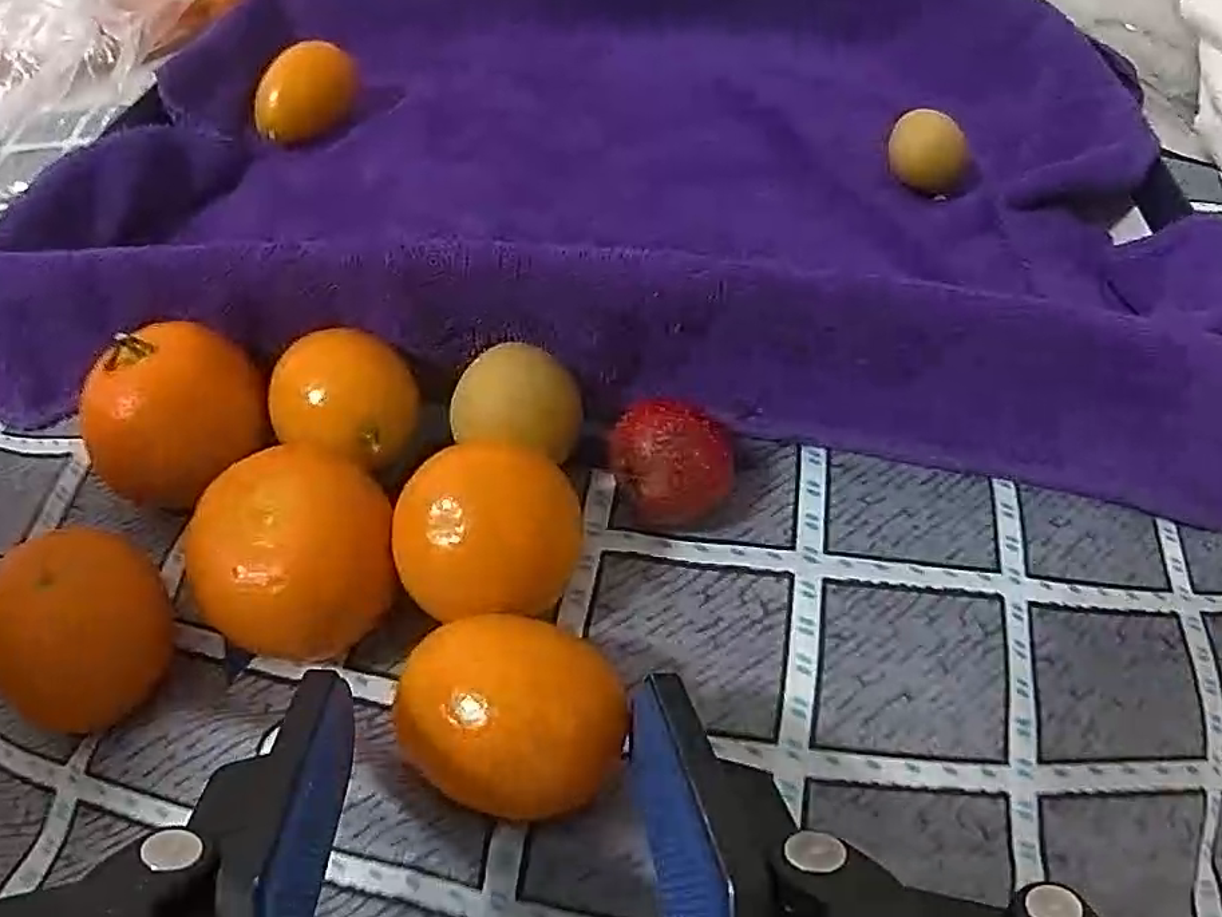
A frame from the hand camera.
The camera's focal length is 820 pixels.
With col = 1 - int(2 * x / width), which index would the small orange at column 288, row 537 get, column 1 or column 0? Answer: Column 1
Sweeping your eyes across from the right edge, would the small orange at column 288, row 537 be seen before or after the midpoint? Answer: After
